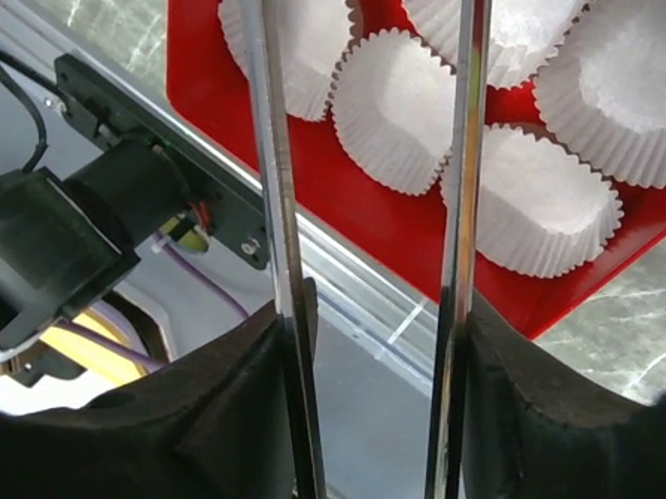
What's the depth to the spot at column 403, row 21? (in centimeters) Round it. Approx. 24 centimeters.
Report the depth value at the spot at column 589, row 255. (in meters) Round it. Approx. 0.23 meters.
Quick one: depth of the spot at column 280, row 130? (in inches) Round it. Approx. 4 inches.
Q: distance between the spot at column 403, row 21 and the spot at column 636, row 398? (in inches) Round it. Approx. 10 inches.
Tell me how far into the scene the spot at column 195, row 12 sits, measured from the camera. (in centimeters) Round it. Approx. 25 centimeters.
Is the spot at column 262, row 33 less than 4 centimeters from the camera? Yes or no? No.
